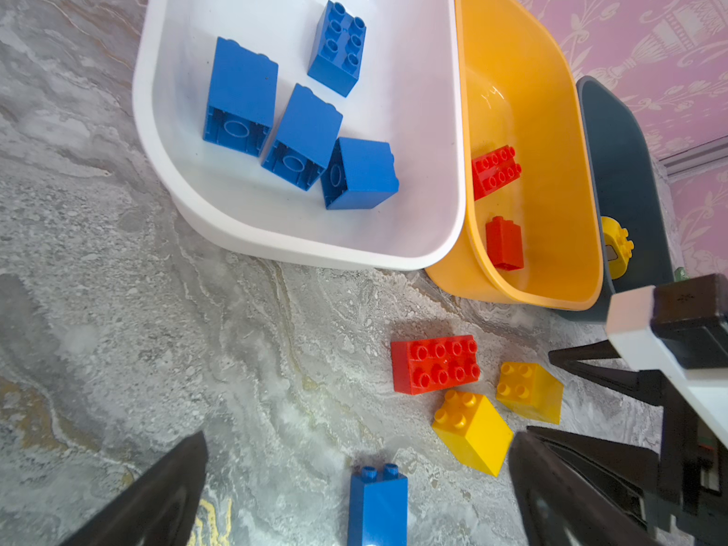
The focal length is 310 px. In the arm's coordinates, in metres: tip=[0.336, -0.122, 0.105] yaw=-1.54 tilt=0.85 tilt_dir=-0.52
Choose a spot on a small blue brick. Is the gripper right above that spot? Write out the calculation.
Small blue brick: pixel (298, 157)
Spot straight below the gripper: (267, 406)
Offset right in the image ≈ 0.001 m
Offset up in the image ≈ 0.127 m
Image right, in the arm's axes = (cos(yaw), sin(yaw)) = (cos(-1.54), sin(-1.54)) = (0.031, -1.000)
Image up, in the arm's axes = (-sin(yaw), cos(yaw)) = (1.000, 0.031)
Move = offset right × image right + offset up × image up = 0.001 × (0.031, -1.000) + 0.127 × (1.000, 0.031) = (0.127, 0.003) m
Goal = tip + move = (0.336, -0.122) + (0.127, 0.003) = (0.463, -0.119) m
Length of the move = √(0.127² + 0.003²) = 0.127 m
Lined up (within 0.02 m)? 0.127 ≥ 0.02, so no
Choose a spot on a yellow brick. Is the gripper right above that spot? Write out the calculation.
Yellow brick: pixel (471, 426)
Spot straight below the gripper: (267, 406)
Offset right in the image ≈ 0.124 m
Offset up in the image ≈ -0.018 m
Image right, in the arm's axes = (cos(yaw), sin(yaw)) = (cos(-1.54), sin(-1.54)) = (0.031, -1.000)
Image up, in the arm's axes = (-sin(yaw), cos(yaw)) = (1.000, 0.031)
Move = offset right × image right + offset up × image up = 0.124 × (0.031, -1.000) + (-0.018) × (1.000, 0.031) = (-0.014, -0.125) m
Goal = tip + move = (0.336, -0.122) + (-0.014, -0.125) = (0.322, -0.247) m
Length of the move = √((-0.014)² + (-0.125)²) = 0.126 m
Lined up (within 0.02 m)? 0.126 ≥ 0.02, so no
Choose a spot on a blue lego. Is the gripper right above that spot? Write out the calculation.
Blue lego: pixel (239, 124)
Spot straight below the gripper: (267, 406)
Offset right in the image ≈ -0.031 m
Offset up in the image ≈ 0.137 m
Image right, in the arm's axes = (cos(yaw), sin(yaw)) = (cos(-1.54), sin(-1.54)) = (0.031, -1.000)
Image up, in the arm's axes = (-sin(yaw), cos(yaw)) = (1.000, 0.031)
Move = offset right × image right + offset up × image up = -0.031 × (0.031, -1.000) + 0.137 × (1.000, 0.031) = (0.136, 0.035) m
Goal = tip + move = (0.336, -0.122) + (0.136, 0.035) = (0.472, -0.087) m
Length of the move = √(0.136² + 0.035²) = 0.140 m
Lined up (within 0.02 m)? 0.140 ≥ 0.02, so no
